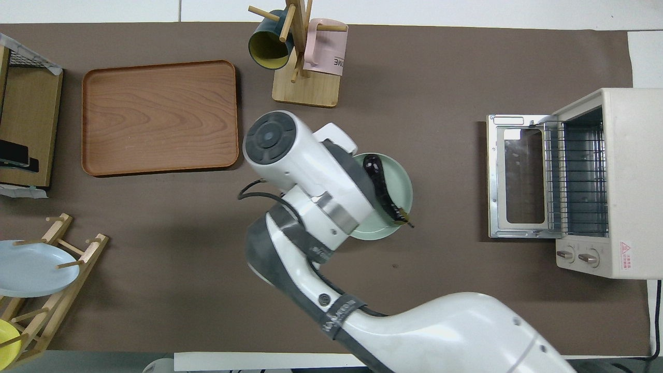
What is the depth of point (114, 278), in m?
0.826
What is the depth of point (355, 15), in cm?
89.0
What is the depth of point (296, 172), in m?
0.402
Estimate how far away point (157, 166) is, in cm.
84.6
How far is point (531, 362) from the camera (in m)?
0.304
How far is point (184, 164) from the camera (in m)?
0.846
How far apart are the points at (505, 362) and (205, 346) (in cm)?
70.7
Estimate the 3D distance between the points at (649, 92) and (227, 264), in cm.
93.6
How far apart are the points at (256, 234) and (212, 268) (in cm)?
48.6
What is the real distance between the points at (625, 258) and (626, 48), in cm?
57.1
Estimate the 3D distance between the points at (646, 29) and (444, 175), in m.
0.631
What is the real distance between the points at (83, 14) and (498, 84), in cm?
105.2
